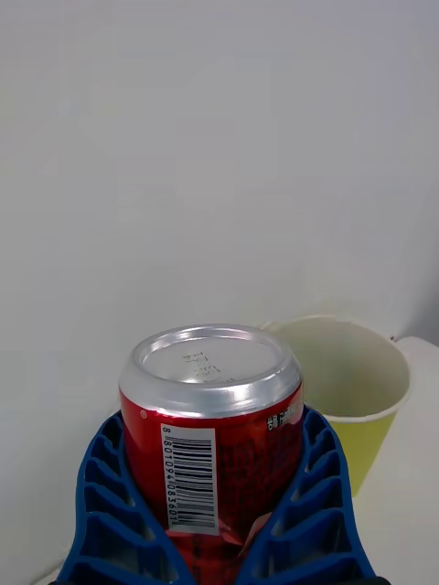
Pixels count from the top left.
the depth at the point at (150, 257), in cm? 38.7cm or so.
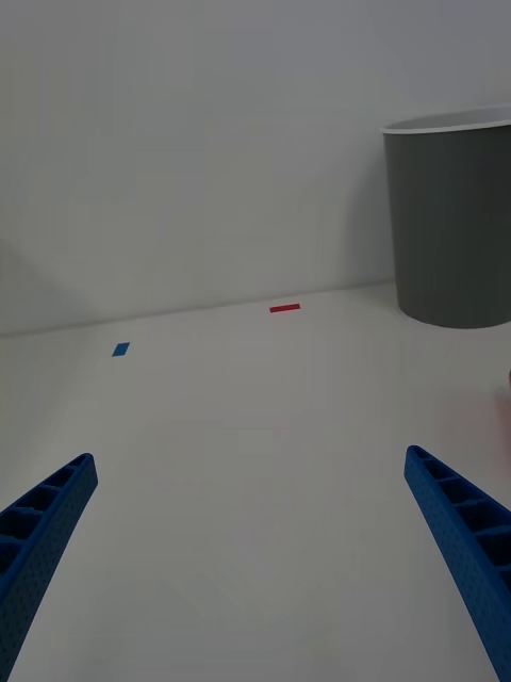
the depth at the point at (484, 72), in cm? 52.4cm or so.
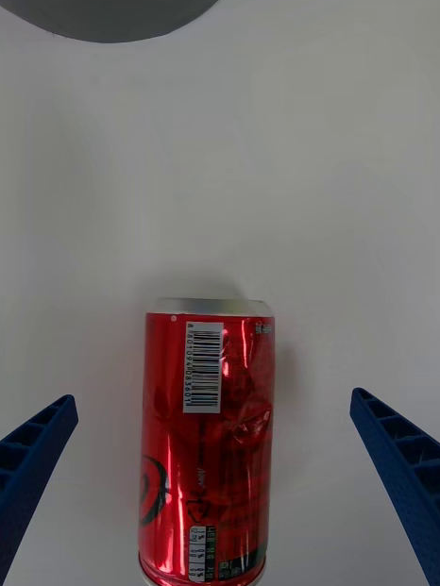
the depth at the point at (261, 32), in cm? 19.4cm or so.
